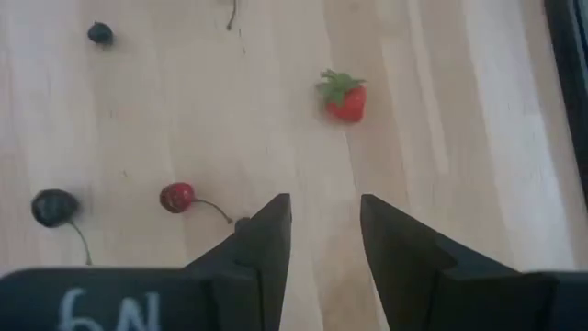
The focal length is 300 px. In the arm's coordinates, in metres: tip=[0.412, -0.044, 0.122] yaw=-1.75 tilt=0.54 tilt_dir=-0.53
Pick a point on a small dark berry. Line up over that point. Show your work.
Small dark berry: pixel (101, 35)
Going straight down, the gripper lands at: (273, 211)
Gap right in the picture ≈ -0.128 m
Gap up in the picture ≈ 0.124 m
Picture right, in the arm's axes = (cos(yaw), sin(yaw)) = (cos(-1.75), sin(-1.75)) = (-0.178, -0.984)
Picture up, in the arm's axes = (-sin(yaw), cos(yaw)) = (0.984, -0.178)
Move = gap right · picture right + gap up · picture up = -0.128 · (-0.178, -0.984) + 0.124 · (0.984, -0.178) = (0.145, 0.104) m
Target = tip + move = (0.412, -0.044) + (0.145, 0.104) = (0.557, 0.060) m
Length of the move = √(0.145² + 0.104²) = 0.178 m
Lined up already (within 0.02 m)? 0.178 ≥ 0.02, so no
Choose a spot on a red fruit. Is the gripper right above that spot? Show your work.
Red fruit: pixel (176, 196)
Going straight down, the gripper lands at: (273, 211)
Gap right in the picture ≈ -0.070 m
Gap up in the picture ≈ 0.011 m
Picture right, in the arm's axes = (cos(yaw), sin(yaw)) = (cos(-1.75), sin(-1.75)) = (-0.178, -0.984)
Picture up, in the arm's axes = (-sin(yaw), cos(yaw)) = (0.984, -0.178)
Move = gap right · picture right + gap up · picture up = -0.070 · (-0.178, -0.984) + 0.011 · (0.984, -0.178) = (0.023, 0.067) m
Target = tip + move = (0.412, -0.044) + (0.023, 0.067) = (0.435, 0.023) m
Length of the move = √(0.023² + 0.067²) = 0.071 m
Lined up (within 0.02 m)? 0.071 ≥ 0.02, so no
